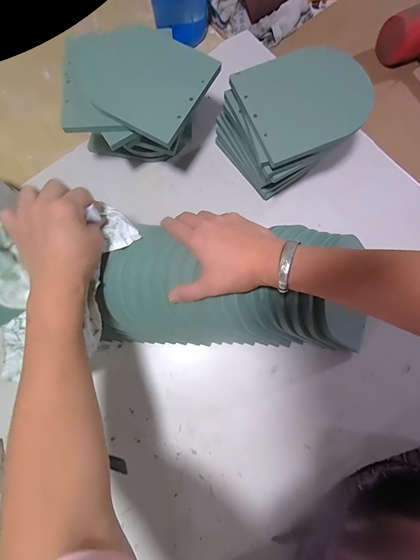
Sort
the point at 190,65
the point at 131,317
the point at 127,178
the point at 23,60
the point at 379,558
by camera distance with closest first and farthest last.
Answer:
the point at 379,558, the point at 131,317, the point at 190,65, the point at 127,178, the point at 23,60

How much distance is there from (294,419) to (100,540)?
1.008ft

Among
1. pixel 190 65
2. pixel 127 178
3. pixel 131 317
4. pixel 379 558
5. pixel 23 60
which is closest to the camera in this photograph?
pixel 379 558

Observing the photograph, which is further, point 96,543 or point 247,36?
point 247,36

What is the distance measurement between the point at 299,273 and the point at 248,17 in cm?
62.9

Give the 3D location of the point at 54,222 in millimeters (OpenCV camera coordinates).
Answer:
(-148, -55, 260)

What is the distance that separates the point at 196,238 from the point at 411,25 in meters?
0.590

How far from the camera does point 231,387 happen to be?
42.7 cm

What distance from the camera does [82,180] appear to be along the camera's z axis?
495 millimetres

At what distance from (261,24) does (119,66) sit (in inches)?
14.87

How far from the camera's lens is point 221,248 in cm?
29.0

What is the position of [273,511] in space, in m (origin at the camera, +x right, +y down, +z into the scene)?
(0.090, 0.328, 0.386)

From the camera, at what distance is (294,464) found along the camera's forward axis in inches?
15.93

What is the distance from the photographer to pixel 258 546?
0.381m

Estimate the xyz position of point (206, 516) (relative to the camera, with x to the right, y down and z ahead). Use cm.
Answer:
(-0.5, 34.0, 39.2)

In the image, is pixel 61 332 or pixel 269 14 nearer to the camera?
pixel 61 332

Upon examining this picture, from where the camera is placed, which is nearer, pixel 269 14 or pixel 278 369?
pixel 278 369

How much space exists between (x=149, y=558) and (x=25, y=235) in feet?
1.521

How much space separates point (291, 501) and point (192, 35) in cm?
83.1

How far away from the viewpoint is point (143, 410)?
1.380ft

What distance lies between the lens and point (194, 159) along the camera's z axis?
50.4 centimetres

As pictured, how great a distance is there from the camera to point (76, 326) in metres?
0.255

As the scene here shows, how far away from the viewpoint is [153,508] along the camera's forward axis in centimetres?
39.5
